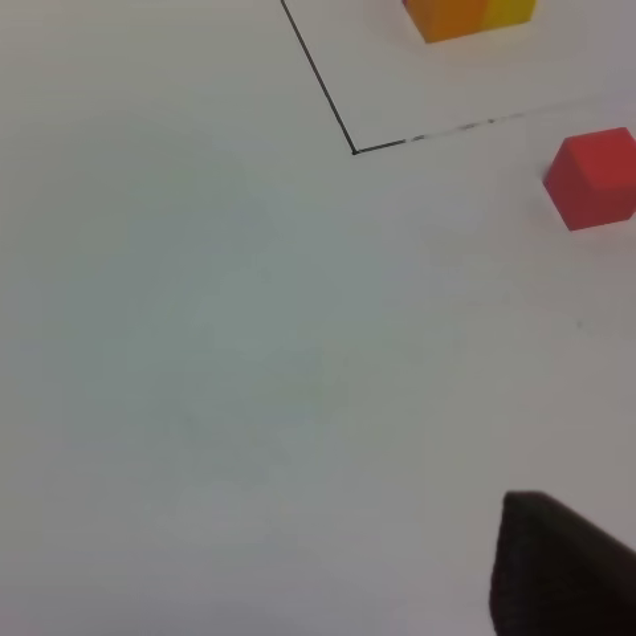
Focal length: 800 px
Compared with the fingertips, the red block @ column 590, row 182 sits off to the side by 21 cm right.
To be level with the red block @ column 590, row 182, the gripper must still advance 34 cm.
